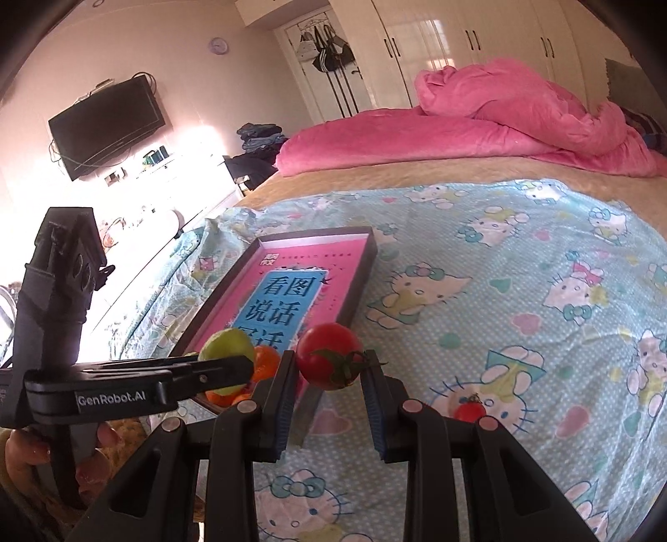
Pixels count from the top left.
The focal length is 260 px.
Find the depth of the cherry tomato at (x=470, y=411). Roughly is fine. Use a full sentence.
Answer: The distance between the lens and the cherry tomato at (x=470, y=411) is 6 inches.
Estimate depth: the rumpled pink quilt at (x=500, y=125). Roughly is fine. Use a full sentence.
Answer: From the lens, the rumpled pink quilt at (x=500, y=125) is about 19 inches away.
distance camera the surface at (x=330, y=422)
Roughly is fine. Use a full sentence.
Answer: The surface at (x=330, y=422) has a depth from the camera of 8 inches.
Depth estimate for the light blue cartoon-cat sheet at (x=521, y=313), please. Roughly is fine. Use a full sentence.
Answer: From the lens, the light blue cartoon-cat sheet at (x=521, y=313) is about 9 inches away.
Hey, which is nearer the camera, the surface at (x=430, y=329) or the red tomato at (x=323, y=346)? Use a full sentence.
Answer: Out of the surface at (x=430, y=329) and the red tomato at (x=323, y=346), closest to the camera is the red tomato at (x=323, y=346).
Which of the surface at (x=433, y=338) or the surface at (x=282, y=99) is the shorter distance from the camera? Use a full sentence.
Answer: Of the surface at (x=433, y=338) and the surface at (x=282, y=99), the shallower in depth is the surface at (x=433, y=338).
